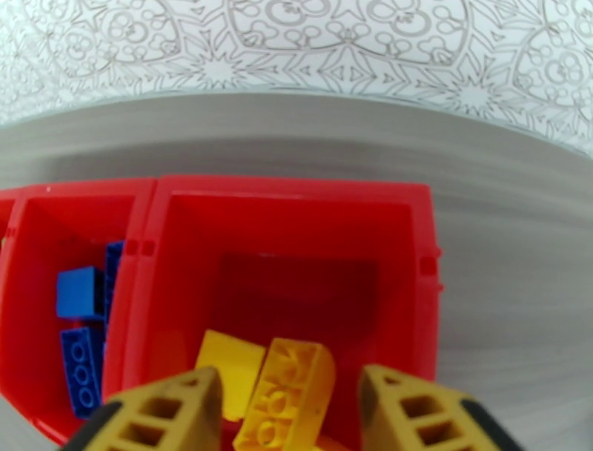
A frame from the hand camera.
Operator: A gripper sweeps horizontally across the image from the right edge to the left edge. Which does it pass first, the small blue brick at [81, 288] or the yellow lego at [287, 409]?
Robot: The yellow lego
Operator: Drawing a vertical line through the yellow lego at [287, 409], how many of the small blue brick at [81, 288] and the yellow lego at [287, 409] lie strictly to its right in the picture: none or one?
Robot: None
